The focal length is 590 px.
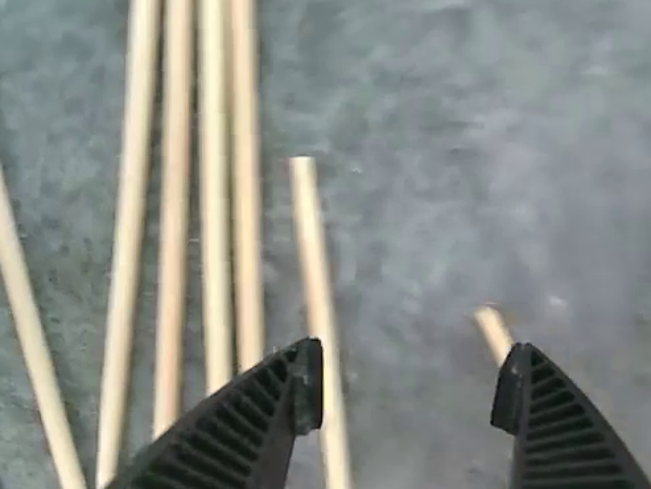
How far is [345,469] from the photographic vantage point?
0.168 meters

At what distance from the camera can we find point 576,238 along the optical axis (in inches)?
6.36

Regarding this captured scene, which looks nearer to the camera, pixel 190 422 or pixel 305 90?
pixel 190 422

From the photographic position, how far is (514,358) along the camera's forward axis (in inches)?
4.72

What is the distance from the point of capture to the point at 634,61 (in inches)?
6.23

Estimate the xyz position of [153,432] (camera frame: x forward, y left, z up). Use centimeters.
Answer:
(16.8, 4.7, -5.2)

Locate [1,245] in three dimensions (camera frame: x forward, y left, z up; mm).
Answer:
(162, 84, 0)

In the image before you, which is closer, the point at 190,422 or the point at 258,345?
the point at 190,422

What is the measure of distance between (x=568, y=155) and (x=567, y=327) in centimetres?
4.8

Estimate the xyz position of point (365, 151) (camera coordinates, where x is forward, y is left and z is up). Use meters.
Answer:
(0.161, -0.011, 0.025)

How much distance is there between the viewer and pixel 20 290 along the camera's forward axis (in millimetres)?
164

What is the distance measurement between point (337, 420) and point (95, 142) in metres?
0.099

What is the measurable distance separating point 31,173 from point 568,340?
15.2 centimetres

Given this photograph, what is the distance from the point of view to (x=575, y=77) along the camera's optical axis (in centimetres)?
15.9

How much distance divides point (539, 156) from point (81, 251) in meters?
0.126

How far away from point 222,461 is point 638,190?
13.2 centimetres

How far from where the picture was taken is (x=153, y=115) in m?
0.161

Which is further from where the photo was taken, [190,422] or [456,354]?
[456,354]

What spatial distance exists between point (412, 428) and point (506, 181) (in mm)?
74

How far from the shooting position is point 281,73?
16.0cm

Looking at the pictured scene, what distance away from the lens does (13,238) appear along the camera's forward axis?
0.534 ft
